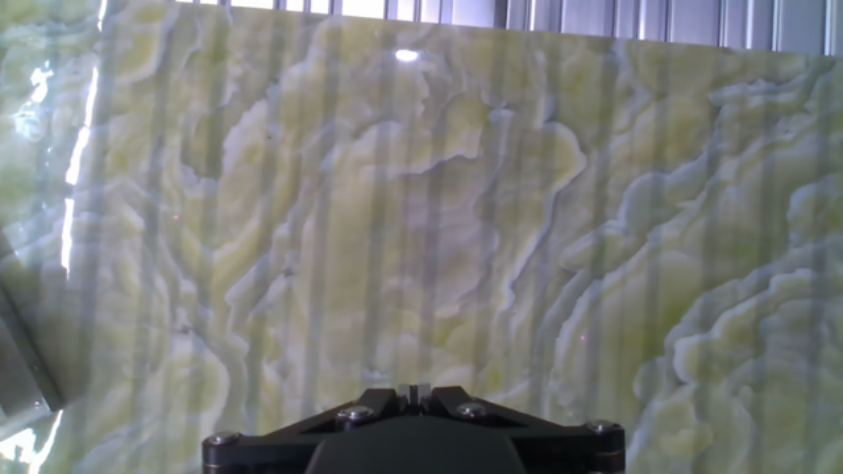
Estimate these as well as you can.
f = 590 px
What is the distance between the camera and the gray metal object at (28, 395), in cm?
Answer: 40.2
